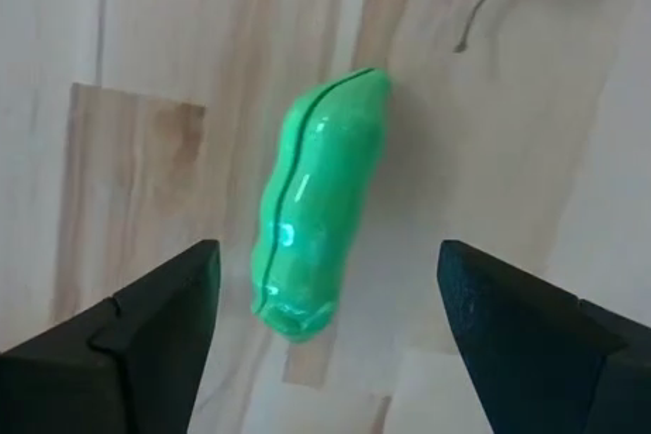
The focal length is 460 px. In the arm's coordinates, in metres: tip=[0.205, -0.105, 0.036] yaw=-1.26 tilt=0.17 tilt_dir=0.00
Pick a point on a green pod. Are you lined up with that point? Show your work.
Green pod: at (321, 202)
Where the gripper would land: (327, 231)
Error right in the image ~ -0.002 m
Error up in the image ~ 0.009 m
Image right, in the arm's axes = (cos(yaw), sin(yaw)) = (cos(-1.26), sin(-1.26)) = (0.306, -0.952)
Image up, in the arm's axes = (-sin(yaw), cos(yaw)) = (0.952, 0.306)
Move = error right * image right + error up * image up = -0.002 * (0.306, -0.952) + 0.009 * (0.952, 0.306) = (0.008, 0.005) m
New position = tip + move = (0.205, -0.105) + (0.008, 0.005) = (0.213, -0.100) m
Distance to move = sqrt(0.008**2 + 0.005**2) = 0.009 m
Lined up (within 0.02 m)? 0.009 < 0.02, so yes
